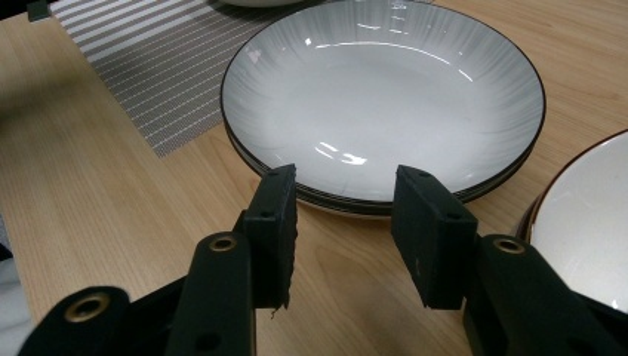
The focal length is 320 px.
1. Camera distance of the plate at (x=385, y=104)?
21.2 cm
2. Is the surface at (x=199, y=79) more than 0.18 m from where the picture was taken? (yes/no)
yes
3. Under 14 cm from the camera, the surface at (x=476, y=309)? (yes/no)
yes
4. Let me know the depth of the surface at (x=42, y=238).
18.1 cm
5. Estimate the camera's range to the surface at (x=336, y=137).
19.9 cm
